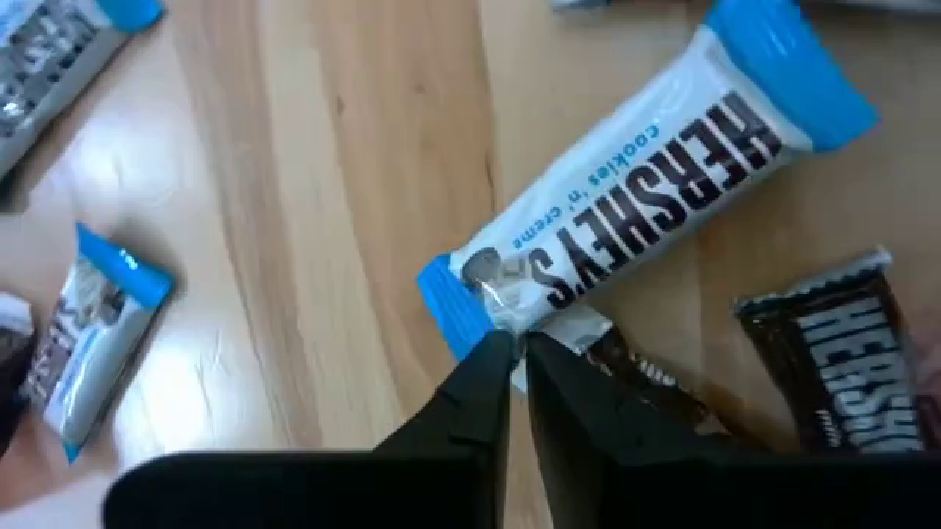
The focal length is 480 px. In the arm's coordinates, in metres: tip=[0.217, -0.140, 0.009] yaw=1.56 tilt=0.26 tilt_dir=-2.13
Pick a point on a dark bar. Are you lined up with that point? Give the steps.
Dark bar: pixel (831, 360)
Spot straight below the gripper: (528, 327)
Gap right in the image ≈ 0.067 m
Gap up in the image ≈ 0.001 m
Image right, in the arm's axes = (cos(yaw), sin(yaw)) = (cos(1.56), sin(1.56)) = (0.011, 1.000)
Image up, in the arm's axes = (-sin(yaw), cos(yaw)) = (-1.000, 0.011)
Move = gap right × image right + gap up × image up = 0.067 × (0.011, 1.000) + 0.001 × (-1.000, 0.011) = (0.000, 0.067) m
Goal = tip + move = (0.217, -0.140) + (0.000, 0.067) = (0.217, -0.073) m
Length of the move = √(0.000² + 0.067²) = 0.067 m
Lined up (within 0.02 m)? 0.067 ≥ 0.02, so no
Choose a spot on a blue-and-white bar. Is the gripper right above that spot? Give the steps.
Blue-and-white bar: pixel (646, 191)
Spot straight below the gripper: (528, 327)
Gap right in the image ≈ 0.025 m
Gap up in the image ≈ 0.037 m
Image right, in the arm's axes = (cos(yaw), sin(yaw)) = (cos(1.56), sin(1.56)) = (0.011, 1.000)
Image up, in the arm's axes = (-sin(yaw), cos(yaw)) = (-1.000, 0.011)
Move = gap right × image right + gap up × image up = 0.025 × (0.011, 1.000) + 0.037 × (-1.000, 0.011) = (-0.037, 0.025) m
Goal = tip + move = (0.217, -0.140) + (-0.037, 0.025) = (0.180, -0.115) m
Length of the move = √((-0.037)² + 0.025²) = 0.045 m
Lined up (within 0.02 m)? 0.045 ≥ 0.02, so no
